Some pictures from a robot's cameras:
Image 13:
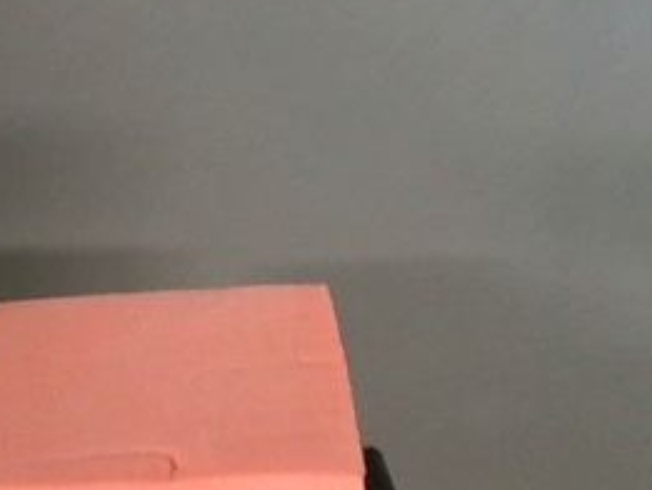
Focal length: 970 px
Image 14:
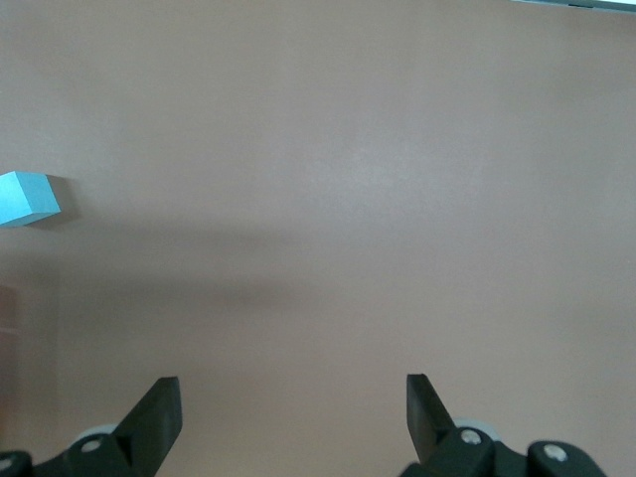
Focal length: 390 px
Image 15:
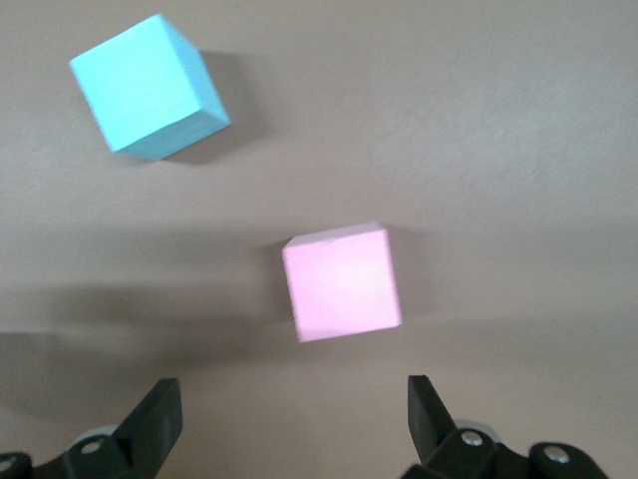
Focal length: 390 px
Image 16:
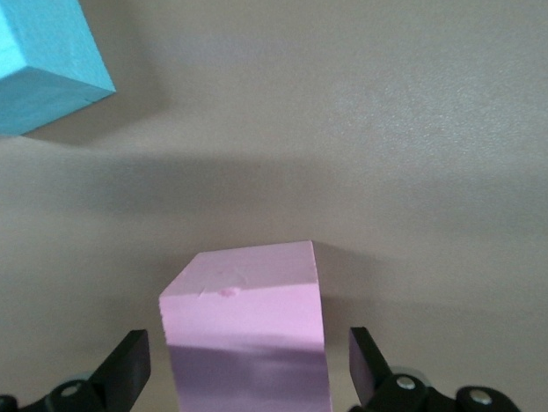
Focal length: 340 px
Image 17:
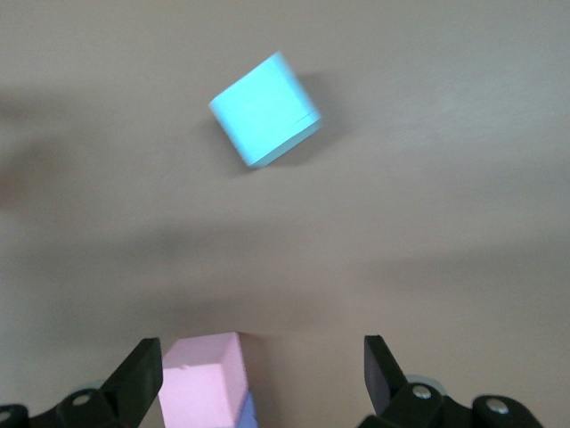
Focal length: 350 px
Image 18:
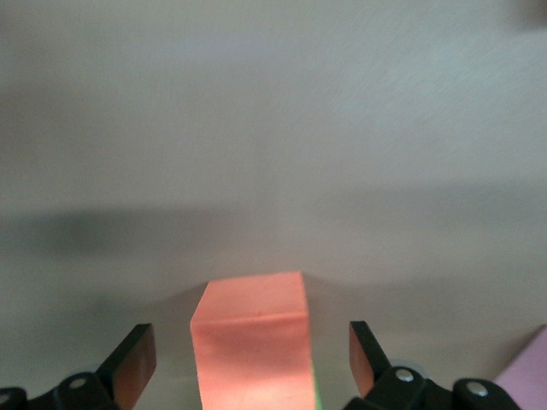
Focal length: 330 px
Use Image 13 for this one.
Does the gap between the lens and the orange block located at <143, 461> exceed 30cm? No
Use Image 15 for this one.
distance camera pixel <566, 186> I'd say 27.2cm.
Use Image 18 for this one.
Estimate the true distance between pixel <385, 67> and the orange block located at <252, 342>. Best guess: 17.8cm.
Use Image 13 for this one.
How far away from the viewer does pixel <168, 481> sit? Somewhere near 12.6cm.
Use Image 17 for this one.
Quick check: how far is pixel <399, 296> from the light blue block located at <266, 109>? ~20.8cm
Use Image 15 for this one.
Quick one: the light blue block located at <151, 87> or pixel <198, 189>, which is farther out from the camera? Pixel <198, 189>, I'd say.
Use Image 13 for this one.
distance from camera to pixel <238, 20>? Estimated at 27.0cm.
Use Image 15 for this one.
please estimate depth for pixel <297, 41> Close to 27.0cm.
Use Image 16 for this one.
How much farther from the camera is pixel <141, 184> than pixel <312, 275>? 5.3cm, approximately.
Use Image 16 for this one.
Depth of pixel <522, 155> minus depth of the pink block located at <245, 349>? Approximately 4.3cm.
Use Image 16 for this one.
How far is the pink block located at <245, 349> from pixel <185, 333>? The distance is about 2.3cm.
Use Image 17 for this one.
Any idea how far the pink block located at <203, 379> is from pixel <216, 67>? Looks like 26.9cm.
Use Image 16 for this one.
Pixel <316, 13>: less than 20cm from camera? Yes
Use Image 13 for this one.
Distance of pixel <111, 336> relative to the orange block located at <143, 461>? Somewhere around 3.7cm.
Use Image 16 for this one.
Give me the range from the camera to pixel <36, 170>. Its depth is about 18.2cm.
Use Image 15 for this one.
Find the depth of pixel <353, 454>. That's 30.6cm.
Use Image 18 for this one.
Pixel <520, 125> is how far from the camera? Pixel <520, 125> sits about 21.2cm away.
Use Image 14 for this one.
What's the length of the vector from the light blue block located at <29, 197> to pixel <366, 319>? That's roughly 49.5cm.
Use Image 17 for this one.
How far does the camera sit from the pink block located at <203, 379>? Roughly 27.1cm from the viewpoint.
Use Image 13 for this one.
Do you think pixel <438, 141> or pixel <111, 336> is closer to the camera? Pixel <111, 336>, by the look of it.
